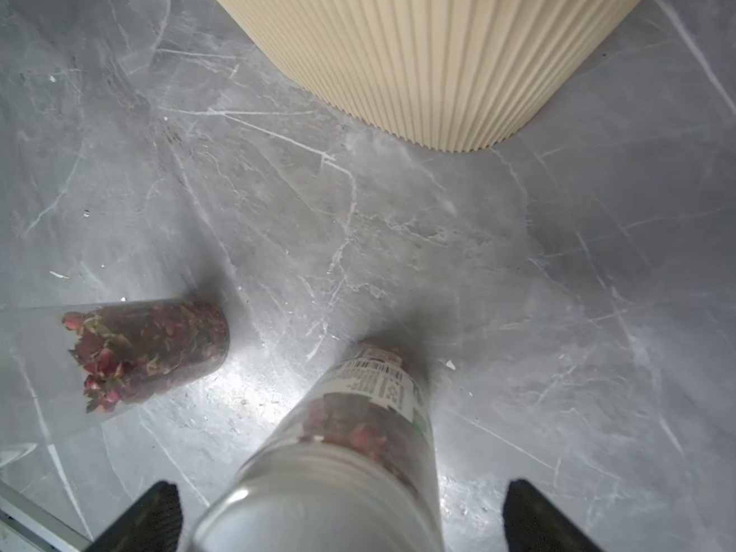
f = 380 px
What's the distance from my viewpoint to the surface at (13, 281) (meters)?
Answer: 0.280
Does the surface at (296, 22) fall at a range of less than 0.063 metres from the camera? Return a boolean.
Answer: False
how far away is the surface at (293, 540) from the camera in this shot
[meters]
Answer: 0.080
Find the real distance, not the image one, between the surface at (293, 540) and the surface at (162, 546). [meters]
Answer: 0.035
